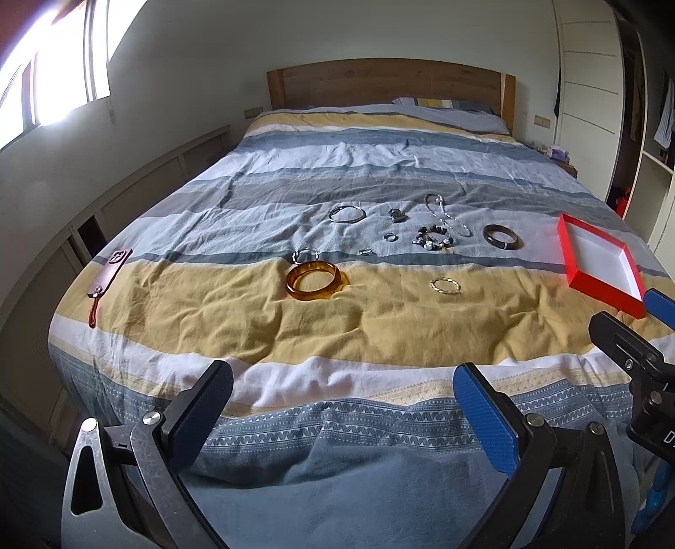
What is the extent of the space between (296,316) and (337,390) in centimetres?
10.9

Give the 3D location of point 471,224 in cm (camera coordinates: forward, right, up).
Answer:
(44.8, 24.7, 12.1)

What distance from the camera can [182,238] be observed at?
0.461 meters

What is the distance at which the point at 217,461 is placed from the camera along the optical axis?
0.183 meters

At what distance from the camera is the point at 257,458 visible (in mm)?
187

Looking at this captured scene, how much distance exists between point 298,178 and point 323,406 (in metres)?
0.609

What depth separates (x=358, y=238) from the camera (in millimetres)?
426

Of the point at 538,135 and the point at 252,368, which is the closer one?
the point at 252,368

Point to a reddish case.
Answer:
[110, 270]

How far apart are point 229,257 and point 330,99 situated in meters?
1.734

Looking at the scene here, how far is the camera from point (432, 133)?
1104mm

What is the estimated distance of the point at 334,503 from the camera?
0.468 ft

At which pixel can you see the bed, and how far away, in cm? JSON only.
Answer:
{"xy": [337, 320], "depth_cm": 30.1}

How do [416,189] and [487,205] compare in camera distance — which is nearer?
[487,205]

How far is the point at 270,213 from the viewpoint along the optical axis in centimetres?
51.5

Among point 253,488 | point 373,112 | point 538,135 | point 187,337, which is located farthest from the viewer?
point 538,135

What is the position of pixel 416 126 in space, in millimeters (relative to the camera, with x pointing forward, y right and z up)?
(1205, 408, 899)

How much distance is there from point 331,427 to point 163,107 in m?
1.867

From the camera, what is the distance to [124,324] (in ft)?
0.983
